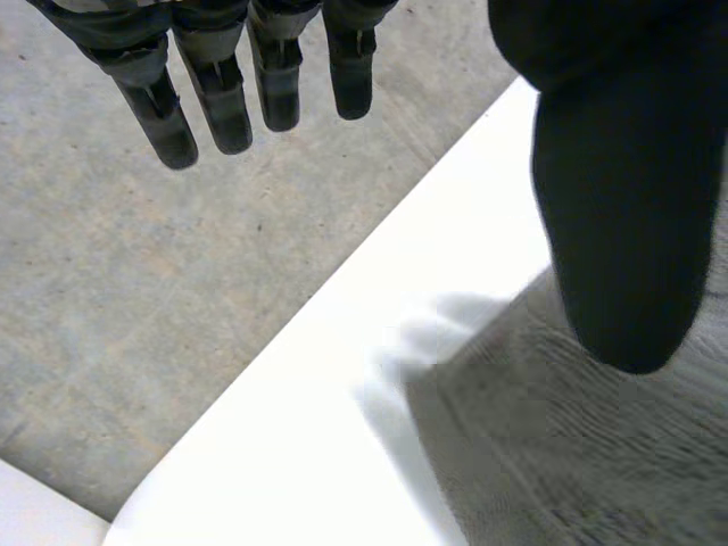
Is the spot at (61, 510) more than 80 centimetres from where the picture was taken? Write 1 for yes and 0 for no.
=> 0
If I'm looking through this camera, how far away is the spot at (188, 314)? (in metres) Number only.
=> 0.500
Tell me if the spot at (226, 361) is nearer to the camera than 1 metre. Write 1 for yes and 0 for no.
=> 1
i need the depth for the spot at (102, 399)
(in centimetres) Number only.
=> 48.7
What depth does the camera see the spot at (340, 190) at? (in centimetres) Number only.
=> 52.9
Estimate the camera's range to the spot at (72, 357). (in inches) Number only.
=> 18.6
